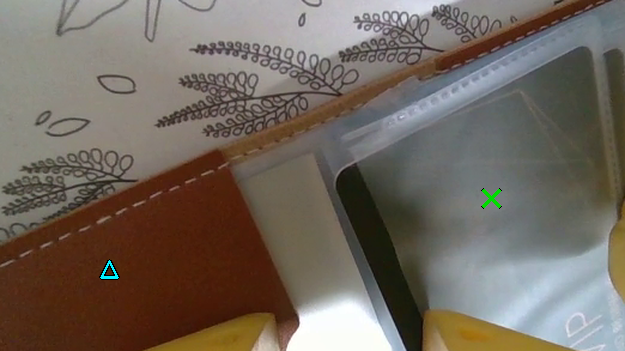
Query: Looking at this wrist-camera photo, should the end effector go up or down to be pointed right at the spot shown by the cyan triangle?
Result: up
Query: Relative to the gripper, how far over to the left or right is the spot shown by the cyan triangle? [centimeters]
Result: left by 4.0
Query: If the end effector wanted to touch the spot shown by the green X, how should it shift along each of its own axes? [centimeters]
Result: right by 2.9; up by 2.3; forward by 1.3
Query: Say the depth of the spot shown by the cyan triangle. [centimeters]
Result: 7.8
